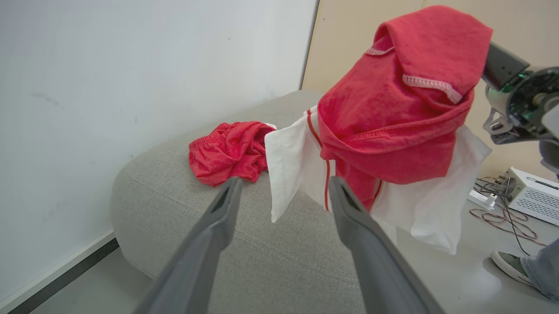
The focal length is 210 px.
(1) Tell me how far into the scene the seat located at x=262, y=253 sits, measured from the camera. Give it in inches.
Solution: 12.4 in
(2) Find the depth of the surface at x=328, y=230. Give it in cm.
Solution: 33.4 cm
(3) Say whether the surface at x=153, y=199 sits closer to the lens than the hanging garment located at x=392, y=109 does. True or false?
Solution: false
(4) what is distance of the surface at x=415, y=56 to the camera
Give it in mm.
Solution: 150 mm
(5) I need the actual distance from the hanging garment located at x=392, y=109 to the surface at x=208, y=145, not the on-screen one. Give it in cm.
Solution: 29.7 cm
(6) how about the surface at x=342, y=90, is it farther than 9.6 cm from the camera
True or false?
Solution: true
